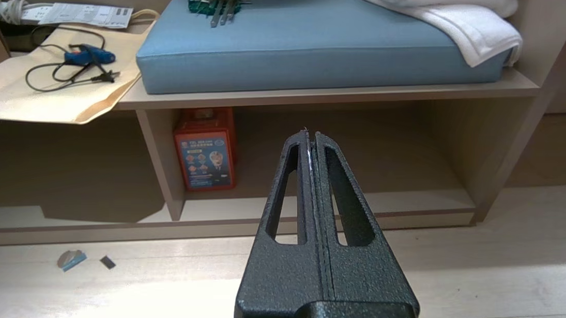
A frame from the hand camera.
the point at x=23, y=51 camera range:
78.6 cm
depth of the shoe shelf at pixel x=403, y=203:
88.4 cm
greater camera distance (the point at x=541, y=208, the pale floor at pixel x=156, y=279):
the point at x=541, y=208
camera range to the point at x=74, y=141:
106.1 cm
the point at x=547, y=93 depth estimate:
65.7 cm
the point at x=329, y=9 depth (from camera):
72.0 cm
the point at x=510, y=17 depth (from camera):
71.2 cm
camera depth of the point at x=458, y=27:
61.9 cm
